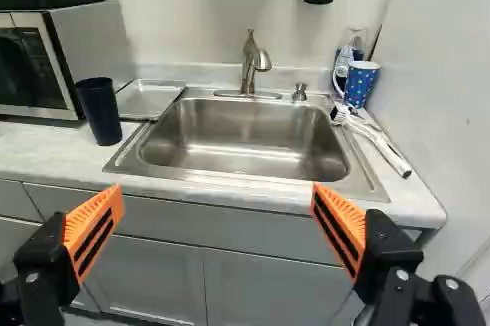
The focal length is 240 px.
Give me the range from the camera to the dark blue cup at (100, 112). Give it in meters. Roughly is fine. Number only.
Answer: 0.56
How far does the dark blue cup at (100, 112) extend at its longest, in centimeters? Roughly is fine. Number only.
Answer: 17
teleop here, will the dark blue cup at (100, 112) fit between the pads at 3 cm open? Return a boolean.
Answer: False
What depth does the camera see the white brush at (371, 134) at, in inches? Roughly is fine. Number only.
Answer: 24
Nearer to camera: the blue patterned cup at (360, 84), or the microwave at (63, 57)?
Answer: microwave
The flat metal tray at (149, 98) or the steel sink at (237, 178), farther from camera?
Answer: flat metal tray
